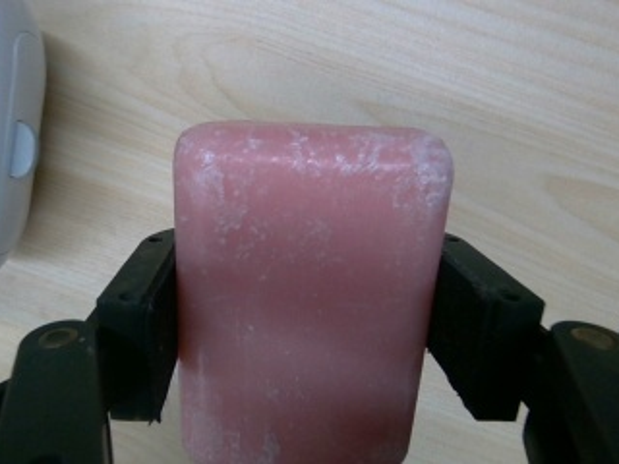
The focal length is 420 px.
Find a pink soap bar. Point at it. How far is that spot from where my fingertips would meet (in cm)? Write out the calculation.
Where the fingertips would meet: at (295, 256), depth ≈ 11.2 cm
Pink soap bar: at (312, 202), depth ≈ 6.7 cm
Forward = object depth - fingertip depth = 6.7 - 11.2 = -4.5 cm
Right of the fingertips ≈ -0.1 cm
Down from the fingertips ≈ -1.1 cm
Straight-line distance = sqrt(forward^2 + right^2 + down^2) = sqrt((-4.5)^2 + (-0.1)^2 + (-1.1)^2) = 4.6 cm
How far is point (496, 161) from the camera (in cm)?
18.1
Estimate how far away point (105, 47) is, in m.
0.19
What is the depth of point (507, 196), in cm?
18.3
